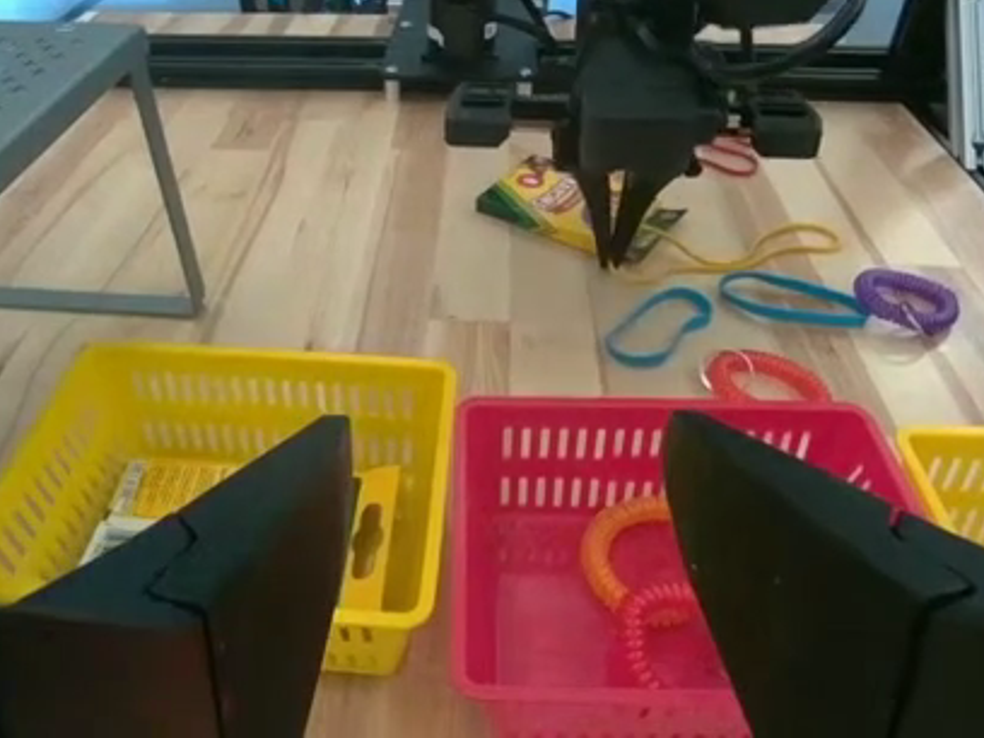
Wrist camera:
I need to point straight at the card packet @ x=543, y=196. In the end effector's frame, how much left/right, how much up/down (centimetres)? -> Go 5.0 cm to the right and 4.6 cm down.
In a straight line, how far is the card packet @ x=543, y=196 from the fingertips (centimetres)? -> About 40.1 cm from the card packet @ x=543, y=196.
